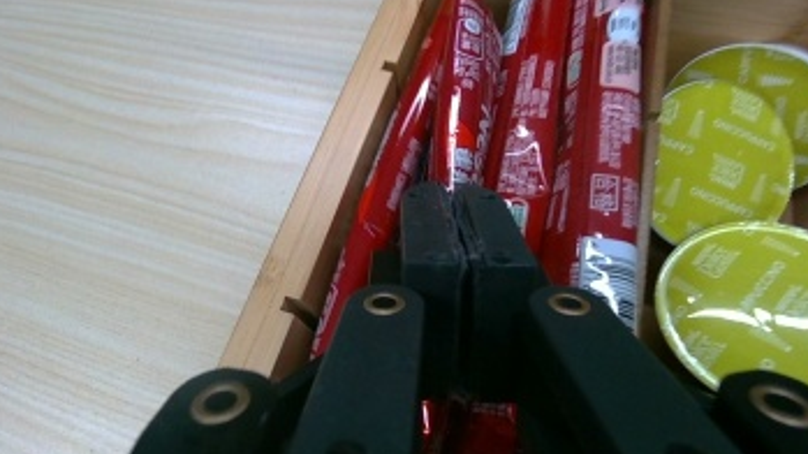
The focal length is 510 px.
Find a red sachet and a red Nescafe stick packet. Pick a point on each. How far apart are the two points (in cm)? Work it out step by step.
Red sachet: pixel (586, 258), depth ≈ 10.7 cm
Red Nescafe stick packet: pixel (519, 170), depth ≈ 12.6 cm
Offset in the image plane ≈ 2.2 cm
Depth offset = 12.6 - 10.7 = 1.9 cm
Straight-line distance = √(offset in the image plane² + depth offset²) = √(2.2² + 1.9²) = 2.9 cm
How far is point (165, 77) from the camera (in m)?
0.248
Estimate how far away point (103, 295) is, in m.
0.197
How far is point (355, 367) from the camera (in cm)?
5.8
